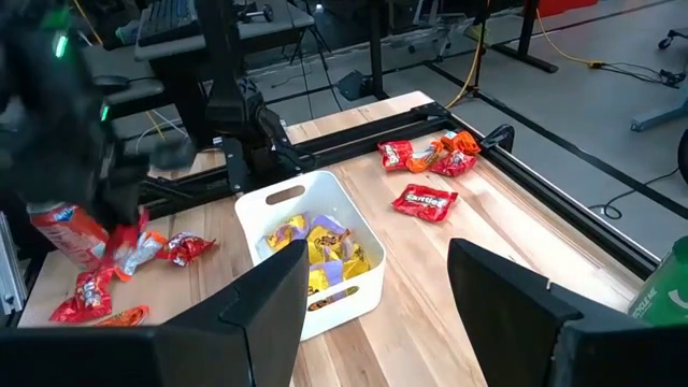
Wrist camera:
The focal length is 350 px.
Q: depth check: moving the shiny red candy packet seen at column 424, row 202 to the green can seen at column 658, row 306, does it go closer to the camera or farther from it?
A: Closer.
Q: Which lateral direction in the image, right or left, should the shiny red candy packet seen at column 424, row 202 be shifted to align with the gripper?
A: Left.
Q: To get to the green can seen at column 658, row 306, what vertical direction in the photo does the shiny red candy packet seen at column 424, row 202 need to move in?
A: Down.
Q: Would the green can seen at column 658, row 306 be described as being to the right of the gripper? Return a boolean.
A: True
